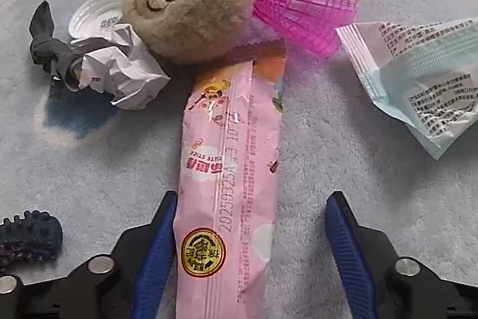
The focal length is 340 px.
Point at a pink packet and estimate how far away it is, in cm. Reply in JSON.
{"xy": [225, 213], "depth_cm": 10.1}
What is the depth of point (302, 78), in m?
0.152
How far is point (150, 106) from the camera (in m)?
0.147
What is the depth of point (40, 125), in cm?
14.4
